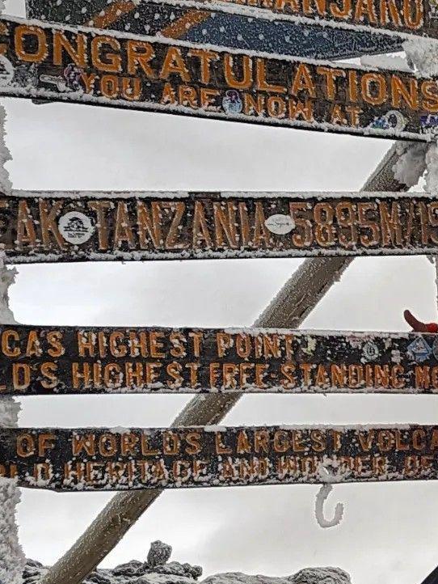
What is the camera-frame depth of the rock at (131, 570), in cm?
805.5
